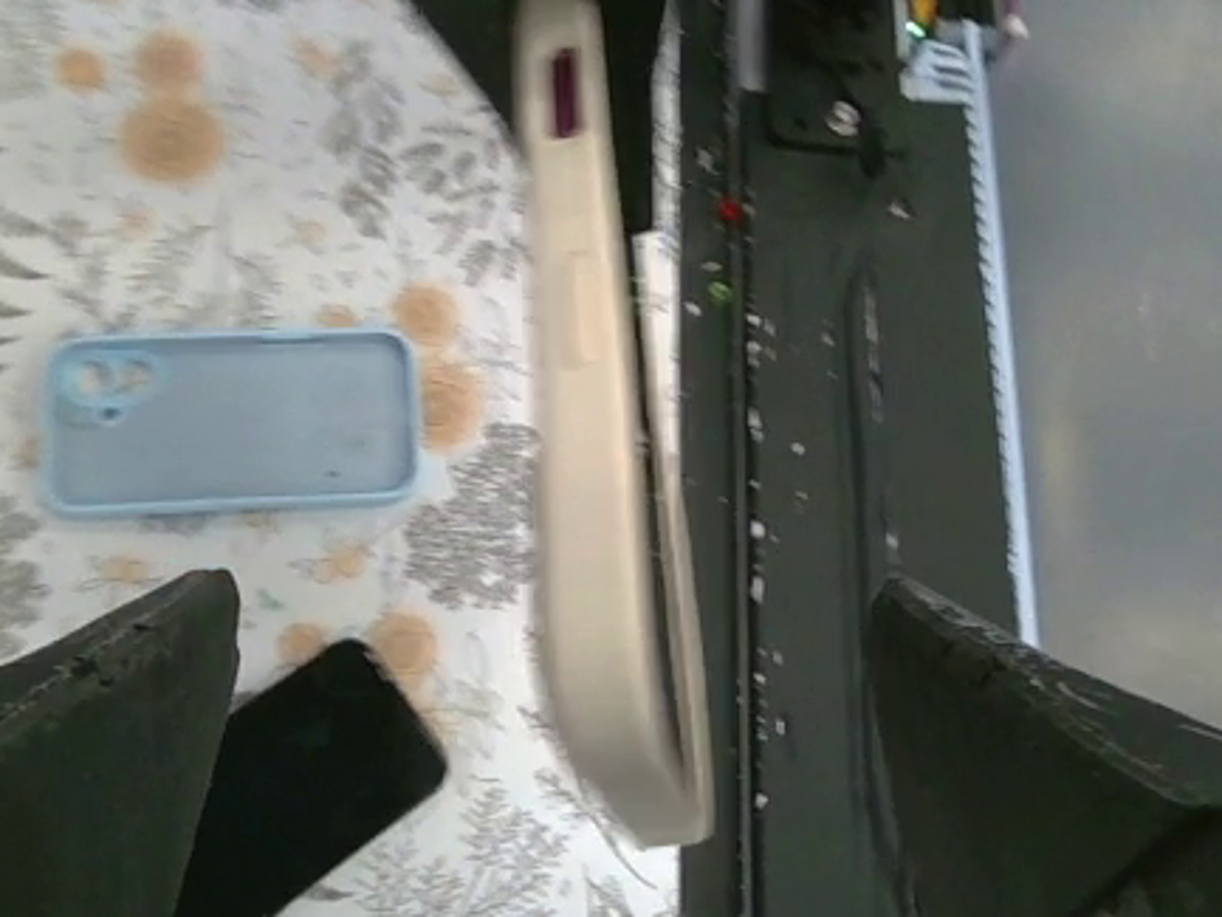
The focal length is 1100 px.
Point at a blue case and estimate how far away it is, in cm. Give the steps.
Location: (232, 421)
Edges: (45, 428), (420, 417)
Size in pixels = sqrt((420 - 45)**2 + (428 - 417)**2) = 375 px
True size ~ 15.3 cm
Depth = focal length * true size / size in pixels = 1100 * 15.3 / 375 = 44.9 cm
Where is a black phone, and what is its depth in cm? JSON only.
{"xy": [325, 760], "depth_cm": 42.4}
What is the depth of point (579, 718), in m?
0.126
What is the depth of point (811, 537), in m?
0.482
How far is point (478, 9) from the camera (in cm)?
17.3
